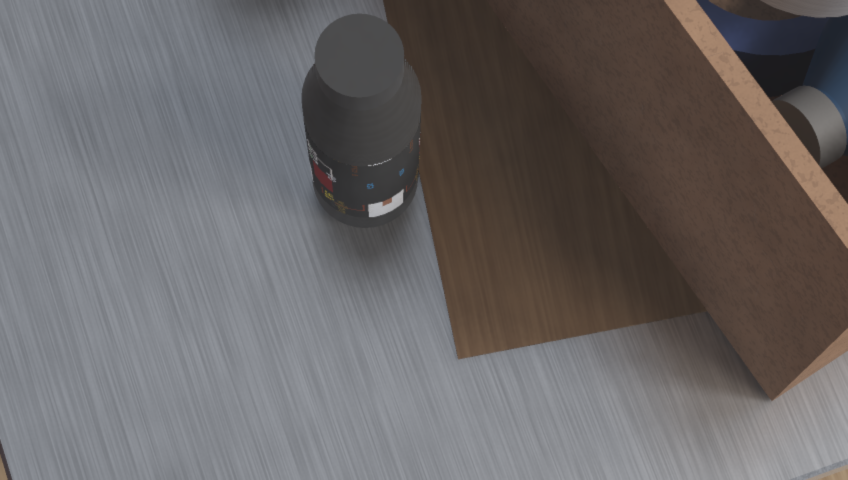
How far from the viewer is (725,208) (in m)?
0.645

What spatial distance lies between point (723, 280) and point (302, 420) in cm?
17.1

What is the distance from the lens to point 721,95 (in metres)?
0.587

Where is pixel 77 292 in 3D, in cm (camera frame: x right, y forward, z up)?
(-13.7, 73.3, -2.1)

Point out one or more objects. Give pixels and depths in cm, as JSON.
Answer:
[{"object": "bottle", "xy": [362, 122], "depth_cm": 63.7}]

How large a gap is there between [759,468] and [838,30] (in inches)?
6.76

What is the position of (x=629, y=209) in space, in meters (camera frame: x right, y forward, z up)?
(0.083, 0.744, 0.012)

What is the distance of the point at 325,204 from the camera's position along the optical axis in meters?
0.734

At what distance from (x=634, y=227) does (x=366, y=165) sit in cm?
13.2

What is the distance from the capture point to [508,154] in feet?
2.460

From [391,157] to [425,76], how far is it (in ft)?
0.332

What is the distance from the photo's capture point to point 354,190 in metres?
0.694

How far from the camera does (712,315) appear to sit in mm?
731

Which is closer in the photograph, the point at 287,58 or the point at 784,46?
the point at 784,46

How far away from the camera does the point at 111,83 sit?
2.484 ft

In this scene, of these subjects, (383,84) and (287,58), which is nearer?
(383,84)

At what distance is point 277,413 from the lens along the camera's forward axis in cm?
72.1

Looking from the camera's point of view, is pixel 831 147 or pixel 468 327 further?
pixel 468 327
